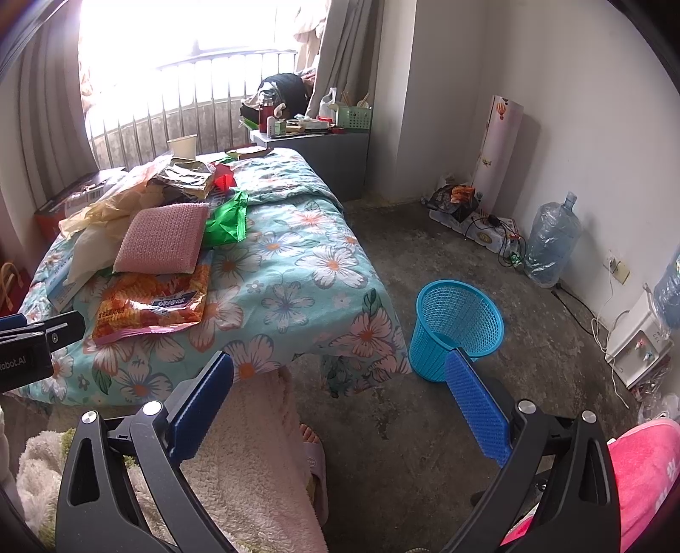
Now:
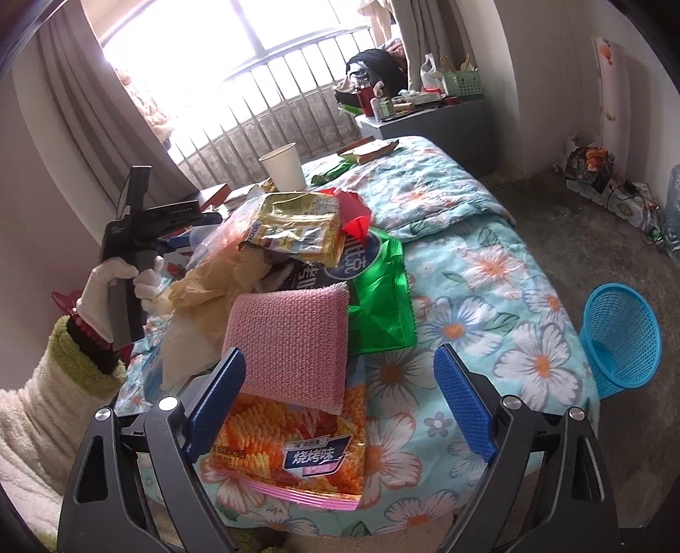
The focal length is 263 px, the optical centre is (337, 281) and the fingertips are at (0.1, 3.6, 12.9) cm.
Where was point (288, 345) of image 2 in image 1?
[169, 229]
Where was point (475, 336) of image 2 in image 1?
[287, 248]
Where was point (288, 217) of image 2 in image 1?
[182, 171]
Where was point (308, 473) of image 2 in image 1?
[166, 309]
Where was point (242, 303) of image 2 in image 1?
[143, 212]
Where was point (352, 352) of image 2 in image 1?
[205, 244]
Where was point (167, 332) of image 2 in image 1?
[80, 238]
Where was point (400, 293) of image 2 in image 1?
[240, 216]
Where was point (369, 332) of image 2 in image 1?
[217, 233]
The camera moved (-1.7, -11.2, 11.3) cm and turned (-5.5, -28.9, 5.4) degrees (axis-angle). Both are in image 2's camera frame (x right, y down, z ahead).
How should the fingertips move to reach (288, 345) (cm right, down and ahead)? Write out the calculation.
In image 1: (169, 229)
Lens distortion: significant, but it mostly cancels in the depth
Corrected for the turn = (169, 229) rotated by (5.5, 28.9, -5.4) degrees = (314, 221)
Disparity in y = 221 - 345 = -124 px
Pixels from centre = 221 - 281 = -60 px
Depth = (focal length * move down - pixels from centre * move ahead) / disparity = (263 * (-11.2) - (-60) * 11.3) / (-124) = (-2945.6 - (-678)) / (-124) = -2267.6 / (-124) = 18.3 cm
Right of the camera ~ -3.5 cm
Down from the camera ~ 4.6 cm
Offset = (right, down, depth) - fingertips = (-3.5, 4.6, 18.3) - (0.1, 3.6, 12.9) = (-3.6, 1.0, 5.4) cm
Between the fingers? no
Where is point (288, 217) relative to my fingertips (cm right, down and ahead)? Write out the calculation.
In image 1: (182, 171)
Lens distortion: too large to triangulate
Depth ~ 24.1 cm
Right of the camera ~ -4.6 cm
Down from the camera ~ -6.0 cm
Offset = (right, down, depth) - fingertips = (-4.6, -6.0, 24.1) - (0.1, 3.6, 12.9) = (-4.7, -9.6, 11.2) cm
Between the fingers? no
